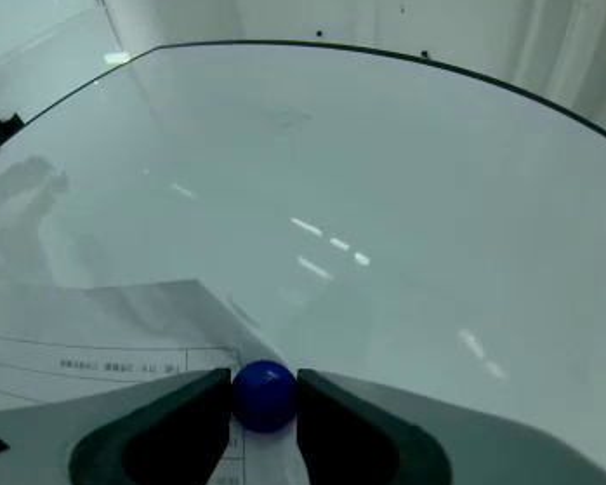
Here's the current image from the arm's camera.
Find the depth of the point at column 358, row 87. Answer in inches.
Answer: The point at column 358, row 87 sits about 11.4 inches away.
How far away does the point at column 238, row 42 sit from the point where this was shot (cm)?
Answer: Looks like 52.4 centimeters.
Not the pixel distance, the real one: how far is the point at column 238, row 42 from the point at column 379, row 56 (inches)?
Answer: About 14.2 inches.
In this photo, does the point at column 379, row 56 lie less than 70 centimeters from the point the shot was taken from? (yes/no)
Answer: yes
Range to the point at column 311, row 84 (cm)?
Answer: The camera is 30.4 centimeters from the point at column 311, row 84.
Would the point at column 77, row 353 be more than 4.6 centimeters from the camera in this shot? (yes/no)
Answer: yes
